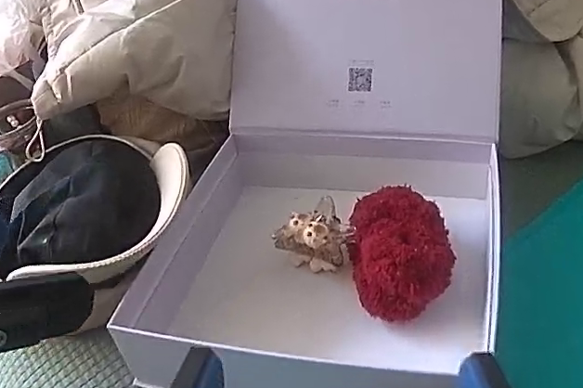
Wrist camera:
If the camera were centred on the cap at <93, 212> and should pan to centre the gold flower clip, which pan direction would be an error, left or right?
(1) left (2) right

(1)

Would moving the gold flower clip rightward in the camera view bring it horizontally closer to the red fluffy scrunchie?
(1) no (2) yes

(2)

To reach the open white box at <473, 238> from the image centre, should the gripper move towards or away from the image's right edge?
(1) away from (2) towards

(2)

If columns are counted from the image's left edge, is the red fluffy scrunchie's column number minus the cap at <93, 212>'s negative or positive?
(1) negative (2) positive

(2)

